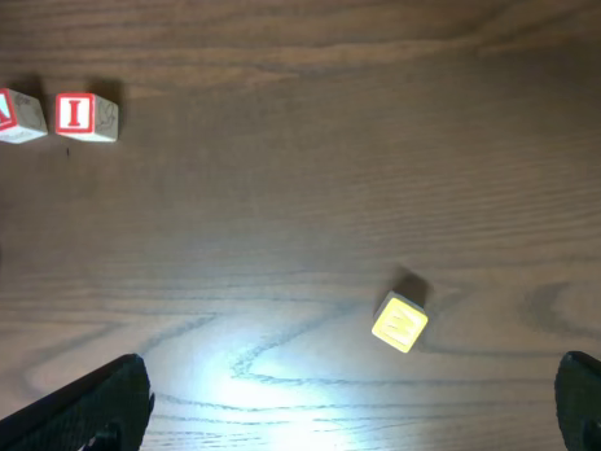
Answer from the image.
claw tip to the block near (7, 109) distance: 35.6 centimetres
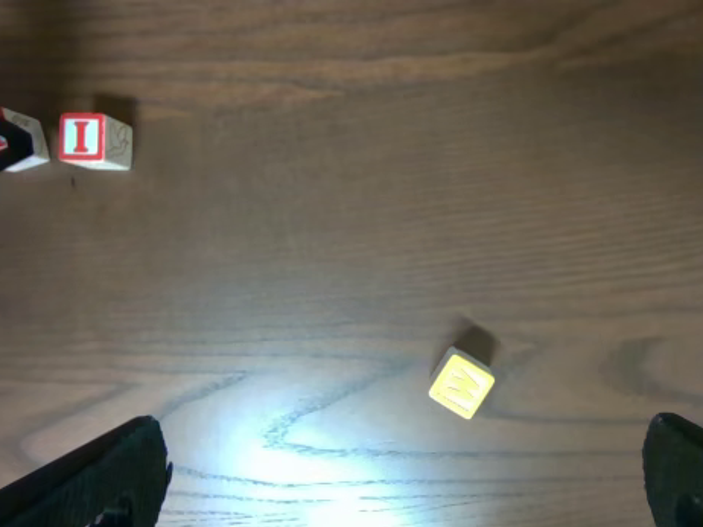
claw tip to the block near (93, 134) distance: 31.0 centimetres
